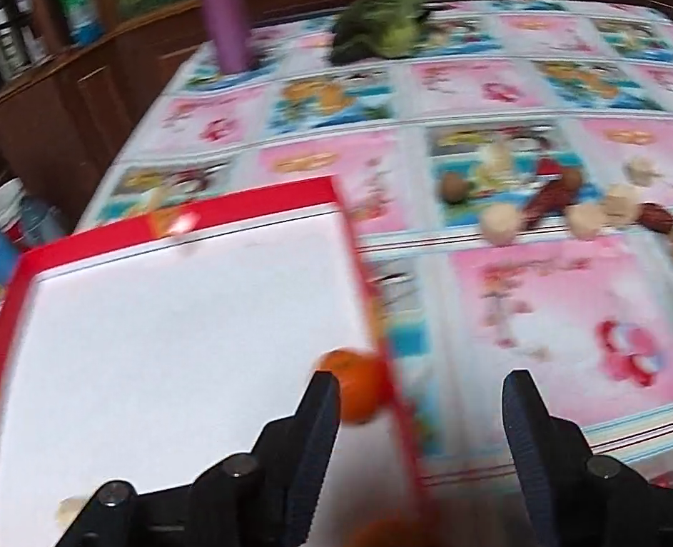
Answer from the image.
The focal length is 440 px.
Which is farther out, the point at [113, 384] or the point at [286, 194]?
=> The point at [286, 194] is the more distant one.
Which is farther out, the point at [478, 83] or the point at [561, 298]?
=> The point at [478, 83] is the more distant one.
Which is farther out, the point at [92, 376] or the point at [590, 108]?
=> The point at [590, 108] is the more distant one.
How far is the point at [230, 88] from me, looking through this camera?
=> Roughly 500 millimeters from the viewpoint.
